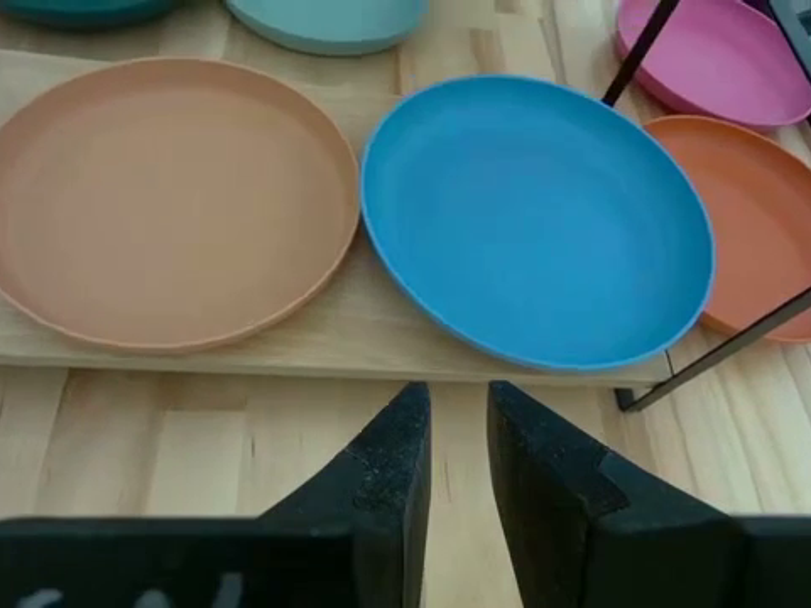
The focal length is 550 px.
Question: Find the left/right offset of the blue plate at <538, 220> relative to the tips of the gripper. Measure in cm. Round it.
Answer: Something like 6 centimetres right.

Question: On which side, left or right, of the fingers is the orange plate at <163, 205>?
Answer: left

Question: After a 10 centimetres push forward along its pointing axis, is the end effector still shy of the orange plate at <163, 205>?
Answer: yes

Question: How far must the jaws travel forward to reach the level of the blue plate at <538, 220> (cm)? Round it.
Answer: The blue plate at <538, 220>: 22 centimetres.

